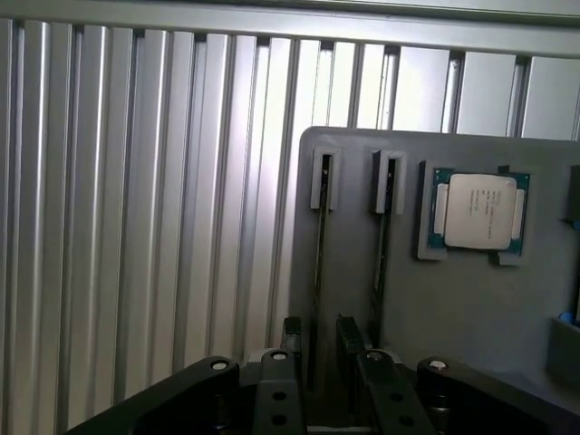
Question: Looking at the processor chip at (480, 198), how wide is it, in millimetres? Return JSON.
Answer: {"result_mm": 38}

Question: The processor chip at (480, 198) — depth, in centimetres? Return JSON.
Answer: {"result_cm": 20.0}

